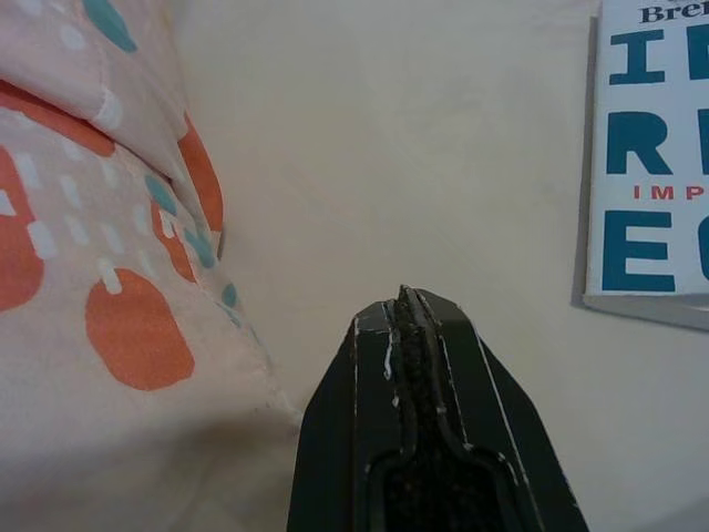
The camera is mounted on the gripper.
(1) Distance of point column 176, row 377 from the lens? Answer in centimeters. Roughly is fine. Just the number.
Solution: 10
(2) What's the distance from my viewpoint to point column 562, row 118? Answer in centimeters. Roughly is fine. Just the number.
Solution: 21
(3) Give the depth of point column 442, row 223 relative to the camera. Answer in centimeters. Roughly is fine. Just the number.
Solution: 20
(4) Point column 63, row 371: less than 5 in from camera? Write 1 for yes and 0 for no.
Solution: 1
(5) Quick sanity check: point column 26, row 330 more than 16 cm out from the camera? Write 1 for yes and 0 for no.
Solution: 0
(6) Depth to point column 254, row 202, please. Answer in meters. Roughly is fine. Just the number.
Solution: 0.22
